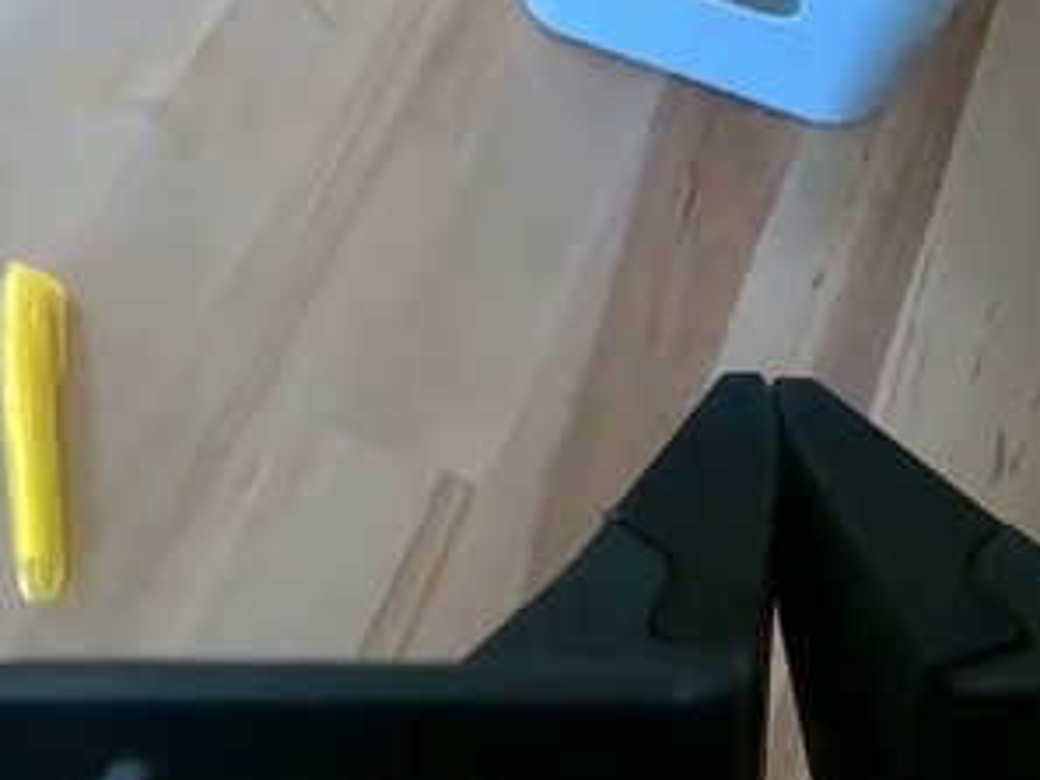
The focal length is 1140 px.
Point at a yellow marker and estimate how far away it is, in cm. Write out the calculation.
Location: (29, 431)
Edges: (35, 267), (35, 606)
Size in the image = 606 − 267 = 339 px
Real size ≈ 8.8 cm
Distance from the camera = focal length × real size / size in the image = 1140 × 8.8 / 339 = 29.6 cm
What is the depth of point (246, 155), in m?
0.33
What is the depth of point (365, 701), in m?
0.03
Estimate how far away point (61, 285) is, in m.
0.31
